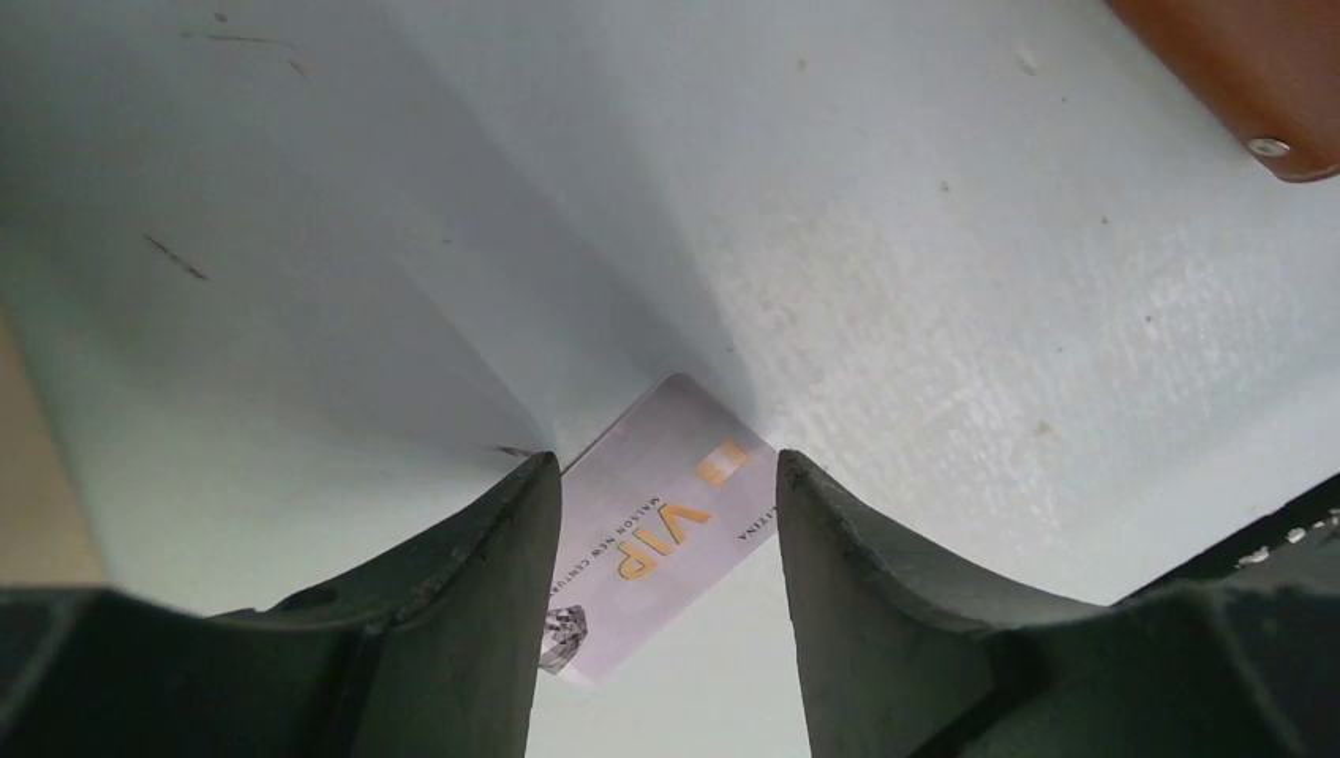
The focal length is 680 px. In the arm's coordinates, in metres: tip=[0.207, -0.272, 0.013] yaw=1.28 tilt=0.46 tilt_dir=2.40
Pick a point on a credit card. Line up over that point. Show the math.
Credit card: pixel (675, 512)
Going straight down, the gripper lands at: (660, 445)
Offset right in the picture ≈ 0.004 m
Offset up in the picture ≈ -0.020 m
Picture right, in the arm's axes = (cos(yaw), sin(yaw)) = (cos(1.28), sin(1.28)) = (0.287, 0.958)
Picture up, in the arm's axes = (-sin(yaw), cos(yaw)) = (-0.958, 0.287)
Move = offset right × picture right + offset up × picture up = 0.004 × (0.287, 0.958) + (-0.020) × (-0.958, 0.287) = (0.020, -0.002) m
Goal = tip + move = (0.207, -0.272) + (0.020, -0.002) = (0.227, -0.274) m
Length of the move = √(0.020² + (-0.002)²) = 0.02010 m
Lined up already (within 0.02 m)? 0.02010 ≥ 0.02, so no
